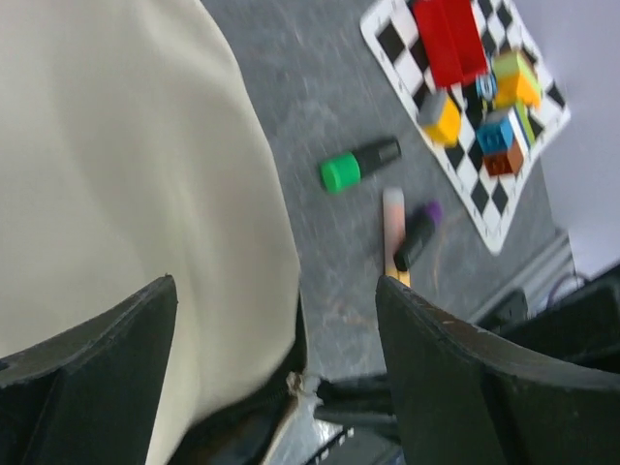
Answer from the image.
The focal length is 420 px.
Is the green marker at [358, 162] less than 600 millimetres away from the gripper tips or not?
Yes.
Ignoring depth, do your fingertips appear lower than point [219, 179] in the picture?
Yes.
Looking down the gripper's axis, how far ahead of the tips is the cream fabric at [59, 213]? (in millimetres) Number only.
73
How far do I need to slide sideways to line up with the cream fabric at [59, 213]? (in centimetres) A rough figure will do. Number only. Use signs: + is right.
-12
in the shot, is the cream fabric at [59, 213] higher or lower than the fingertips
Higher.
